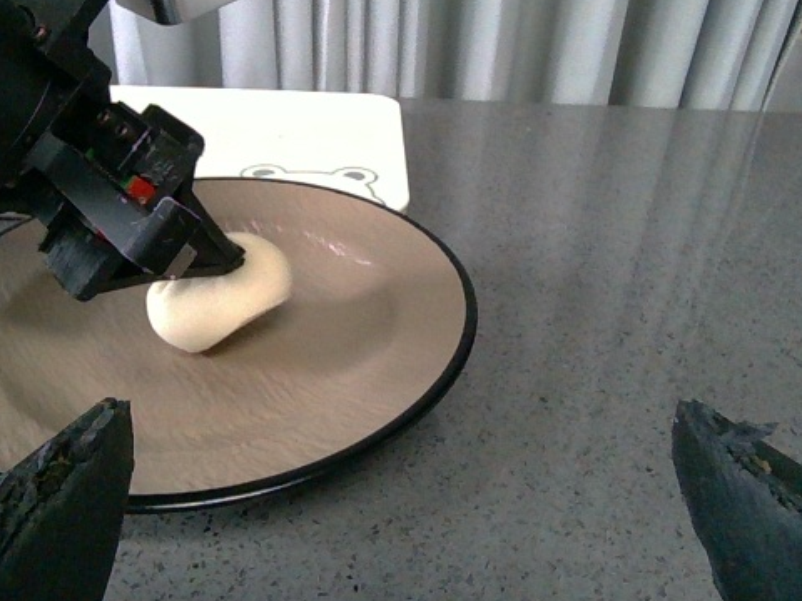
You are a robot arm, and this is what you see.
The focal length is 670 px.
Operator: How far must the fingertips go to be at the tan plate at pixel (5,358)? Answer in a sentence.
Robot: The separation between the fingertips and the tan plate measures 204 mm.
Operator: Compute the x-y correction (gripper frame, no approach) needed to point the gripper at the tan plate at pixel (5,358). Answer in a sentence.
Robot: The in-plane displacement from the gripper axis to the tan plate at pixel (5,358) amounts to 134 mm left and 86 mm down.
